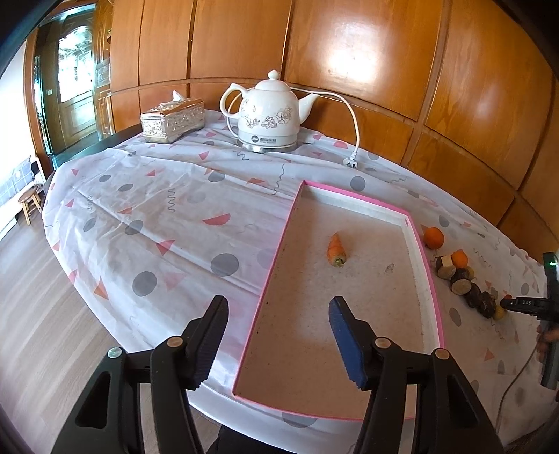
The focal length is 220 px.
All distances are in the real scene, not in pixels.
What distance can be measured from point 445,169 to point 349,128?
0.288 meters

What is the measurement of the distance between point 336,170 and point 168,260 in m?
0.327

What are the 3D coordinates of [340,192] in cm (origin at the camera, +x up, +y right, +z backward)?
(8.0, 9.8, -32.1)

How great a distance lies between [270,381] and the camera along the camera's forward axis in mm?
149

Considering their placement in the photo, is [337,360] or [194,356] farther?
[337,360]

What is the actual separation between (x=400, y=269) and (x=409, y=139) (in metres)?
0.394

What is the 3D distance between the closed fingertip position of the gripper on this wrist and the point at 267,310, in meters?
0.072

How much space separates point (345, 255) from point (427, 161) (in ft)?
1.461

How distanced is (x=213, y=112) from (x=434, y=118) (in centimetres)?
67.9

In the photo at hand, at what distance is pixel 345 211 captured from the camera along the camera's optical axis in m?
0.328

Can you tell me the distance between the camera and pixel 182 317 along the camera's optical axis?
182 millimetres

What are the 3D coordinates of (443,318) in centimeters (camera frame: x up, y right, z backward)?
(-9.9, 22.0, -20.9)

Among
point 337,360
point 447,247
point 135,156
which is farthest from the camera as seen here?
point 135,156

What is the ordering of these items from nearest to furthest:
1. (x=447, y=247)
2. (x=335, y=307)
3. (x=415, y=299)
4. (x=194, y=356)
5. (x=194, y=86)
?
1. (x=194, y=356)
2. (x=335, y=307)
3. (x=415, y=299)
4. (x=447, y=247)
5. (x=194, y=86)

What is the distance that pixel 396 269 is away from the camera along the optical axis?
254 mm

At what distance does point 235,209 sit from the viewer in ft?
1.003

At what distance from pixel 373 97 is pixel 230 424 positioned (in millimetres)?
653

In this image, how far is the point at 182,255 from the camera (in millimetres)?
232

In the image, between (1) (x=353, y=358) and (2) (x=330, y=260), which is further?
(2) (x=330, y=260)

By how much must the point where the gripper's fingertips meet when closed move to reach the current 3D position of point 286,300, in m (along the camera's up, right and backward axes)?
(-0.022, 0.009, -0.075)

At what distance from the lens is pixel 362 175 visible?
1.250ft

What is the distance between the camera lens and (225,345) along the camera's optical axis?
0.171 m

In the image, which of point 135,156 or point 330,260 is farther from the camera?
point 135,156

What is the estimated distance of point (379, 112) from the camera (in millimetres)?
431

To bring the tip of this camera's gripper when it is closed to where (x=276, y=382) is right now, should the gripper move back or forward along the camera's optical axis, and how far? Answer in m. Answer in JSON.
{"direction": "forward", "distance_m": 0.019}

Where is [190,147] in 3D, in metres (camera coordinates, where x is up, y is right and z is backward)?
(0.230, -0.209, -0.445)

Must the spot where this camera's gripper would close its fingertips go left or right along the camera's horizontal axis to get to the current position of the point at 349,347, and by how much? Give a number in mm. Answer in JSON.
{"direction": "right", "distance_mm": 31}
